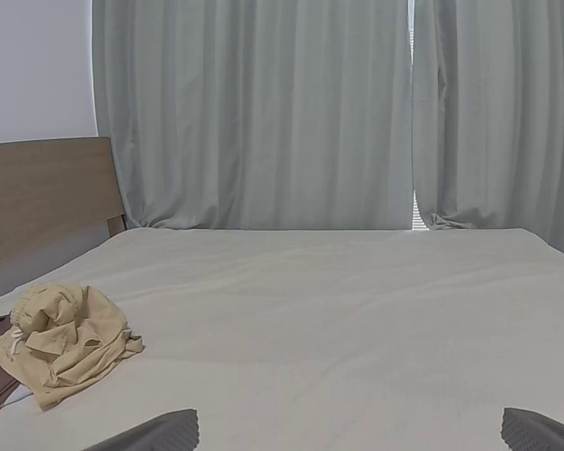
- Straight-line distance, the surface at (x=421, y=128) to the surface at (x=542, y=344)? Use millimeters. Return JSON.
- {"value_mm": 1033}
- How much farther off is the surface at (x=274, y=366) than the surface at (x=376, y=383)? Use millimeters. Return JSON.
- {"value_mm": 77}
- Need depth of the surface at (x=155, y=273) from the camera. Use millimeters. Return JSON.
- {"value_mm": 1053}
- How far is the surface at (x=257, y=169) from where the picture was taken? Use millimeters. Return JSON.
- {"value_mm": 1506}
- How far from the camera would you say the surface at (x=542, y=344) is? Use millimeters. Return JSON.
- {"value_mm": 484}
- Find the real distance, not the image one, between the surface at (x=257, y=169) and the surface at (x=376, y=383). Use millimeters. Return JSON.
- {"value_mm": 1178}
